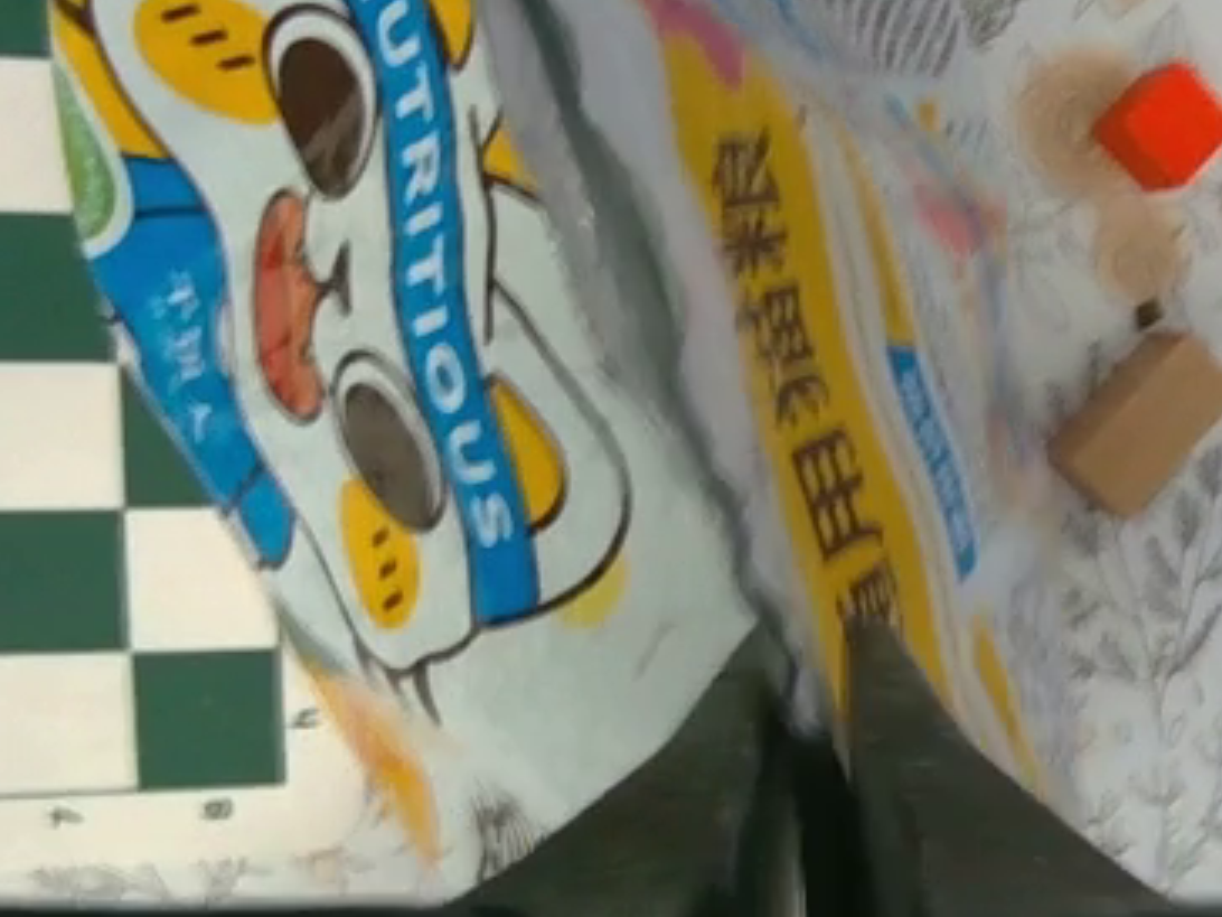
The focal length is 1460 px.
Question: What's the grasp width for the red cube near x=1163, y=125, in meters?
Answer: 0.032 m

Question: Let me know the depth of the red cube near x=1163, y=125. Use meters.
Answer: 0.392 m

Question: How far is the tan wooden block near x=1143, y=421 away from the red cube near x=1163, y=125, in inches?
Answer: 3.1 in

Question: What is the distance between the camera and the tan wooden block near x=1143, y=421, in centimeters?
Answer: 40.0 cm

